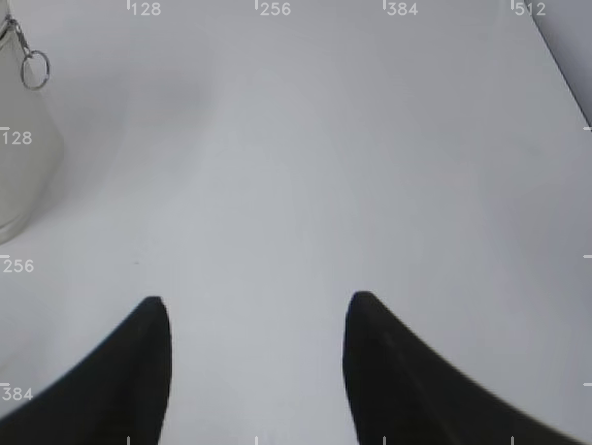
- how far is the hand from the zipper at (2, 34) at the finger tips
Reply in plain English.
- My estimate: 32.2 cm.
